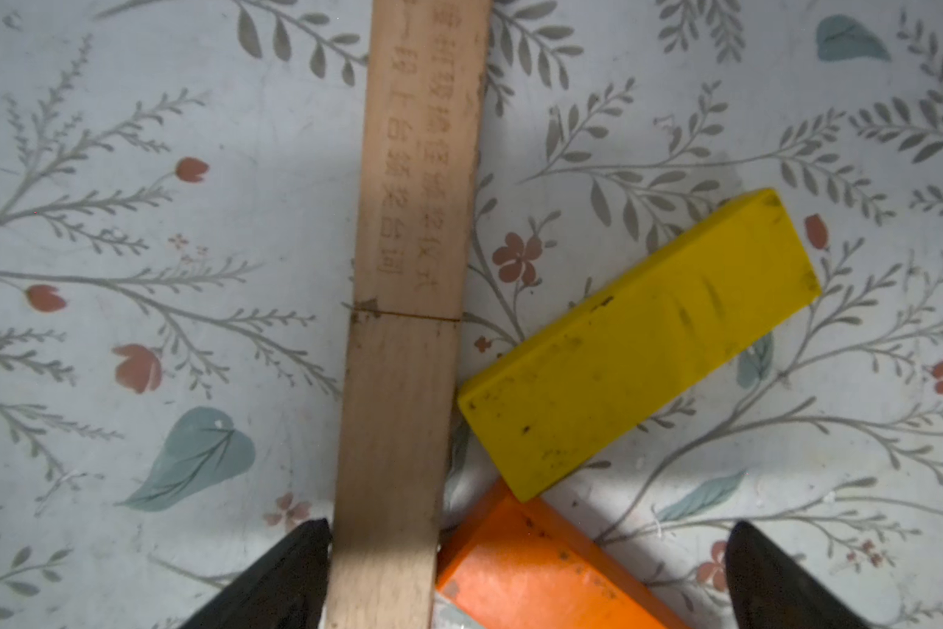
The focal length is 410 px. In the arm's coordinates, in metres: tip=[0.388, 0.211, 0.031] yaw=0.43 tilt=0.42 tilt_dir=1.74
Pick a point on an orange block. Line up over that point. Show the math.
Orange block: at (565, 598)
Going straight down, the gripper lands at: (531, 529)
Offset right in the picture ≈ 0.010 m
Offset up in the picture ≈ -0.018 m
Picture right, in the arm's axes = (cos(yaw), sin(yaw)) = (cos(0.43), sin(0.43)) = (0.909, 0.417)
Picture up, in the arm's axes = (-sin(yaw), cos(yaw)) = (-0.417, 0.909)
Move = offset right × picture right + offset up × picture up = 0.010 × (0.909, 0.417) + (-0.018) × (-0.417, 0.909) = (0.017, -0.012) m
Goal = tip + move = (0.388, 0.211) + (0.017, -0.012) = (0.405, 0.199) m
Length of the move = √(0.017² + (-0.012)²) = 0.021 m
Lined up before the move (within 0.02 m)? 0.021 ≥ 0.02, so no
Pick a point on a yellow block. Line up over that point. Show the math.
Yellow block: at (641, 340)
Going straight down, the gripper lands at: (531, 529)
Offset right in the picture ≈ 0.026 m
Offset up in the picture ≈ 0.045 m
Picture right, in the arm's axes = (cos(yaw), sin(yaw)) = (cos(0.43), sin(0.43)) = (0.909, 0.417)
Picture up, in the arm's axes = (-sin(yaw), cos(yaw)) = (-0.417, 0.909)
Move = offset right × picture right + offset up × picture up = 0.026 × (0.909, 0.417) + 0.045 × (-0.417, 0.909) = (0.005, 0.052) m
Goal = tip + move = (0.388, 0.211) + (0.005, 0.052) = (0.393, 0.263) m
Length of the move = √(0.005² + 0.052²) = 0.052 m
Lined up before the move (within 0.02 m)? 0.052 ≥ 0.02, so no
